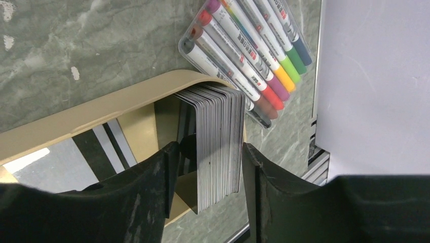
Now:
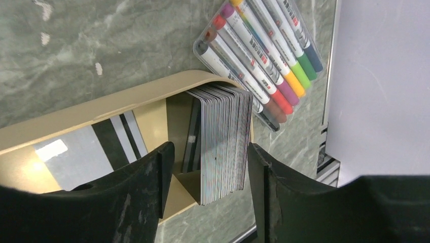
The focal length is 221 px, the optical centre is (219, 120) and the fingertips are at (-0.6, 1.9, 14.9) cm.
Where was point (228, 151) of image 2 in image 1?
[222, 153]
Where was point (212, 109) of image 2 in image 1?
[204, 112]
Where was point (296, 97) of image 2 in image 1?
[287, 92]
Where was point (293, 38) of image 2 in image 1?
[281, 32]
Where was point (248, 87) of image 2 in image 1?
[238, 85]
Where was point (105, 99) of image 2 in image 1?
[86, 107]
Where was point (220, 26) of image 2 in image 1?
[206, 21]
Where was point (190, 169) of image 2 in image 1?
[181, 173]
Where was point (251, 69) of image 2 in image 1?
[240, 65]
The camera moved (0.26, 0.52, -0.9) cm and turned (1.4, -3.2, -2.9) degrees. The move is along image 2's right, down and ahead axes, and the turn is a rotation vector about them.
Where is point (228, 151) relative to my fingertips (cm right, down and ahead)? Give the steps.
Same point in image 1: (222, 153)
Lens distortion: small
With the camera's turn undone = (222, 153) rotated by (-1.4, 3.2, 2.9) degrees = (233, 159)
Shift in y = 159 − 151 = 8 px, too small to triangulate
Depth ≈ 16.0 cm
Right of the camera = (x − centre x) × depth ÷ focal length = (228 − 219) × 16.0 ÷ 221 = 0.7 cm
Down from the camera = (y − centre y) × depth ÷ focal length = (151 − 120) × 16.0 ÷ 221 = 2.2 cm
Offset = (right, down, depth) − fingertips = (0.7, 2.2, 16.0) − (-0.6, 1.9, 14.9) = (1.3, 0.3, 1.1) cm
Between the fingers? maybe
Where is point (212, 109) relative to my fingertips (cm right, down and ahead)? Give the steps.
Same point in image 1: (204, 112)
Lens distortion: small
With the camera's turn undone = (204, 112) rotated by (-1.4, 3.2, 2.9) degrees = (217, 117)
Shift in y = 117 − 109 = 8 px, too small to triangulate
Depth ≈ 14.1 cm
Right of the camera = (x − centre x) × depth ÷ focal length = (212 − 219) × 14.1 ÷ 221 = -0.4 cm
Down from the camera = (y − centre y) × depth ÷ focal length = (109 − 120) × 14.1 ÷ 221 = -0.7 cm
Offset = (right, down, depth) − fingertips = (-0.4, -0.7, 14.1) − (-0.6, 1.9, 14.9) = (0.2, -2.6, -0.8) cm
Between the fingers? no
